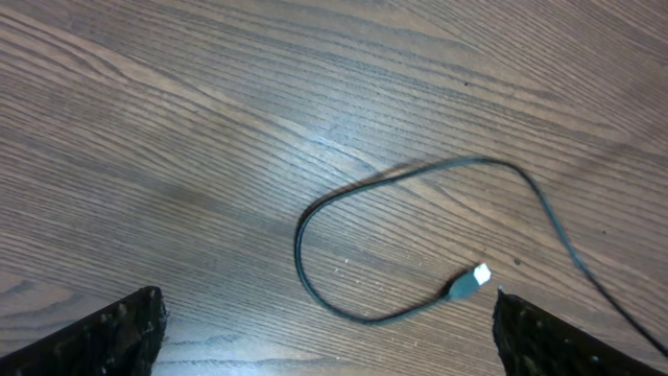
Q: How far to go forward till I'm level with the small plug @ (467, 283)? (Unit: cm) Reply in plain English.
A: Looks like 16.0 centimetres.
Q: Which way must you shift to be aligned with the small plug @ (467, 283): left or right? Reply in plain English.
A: It's right for the small plug @ (467, 283).
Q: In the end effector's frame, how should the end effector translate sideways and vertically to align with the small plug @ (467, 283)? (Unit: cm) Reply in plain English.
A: Move the gripper 11.7 centimetres to the right and 13.4 centimetres down.
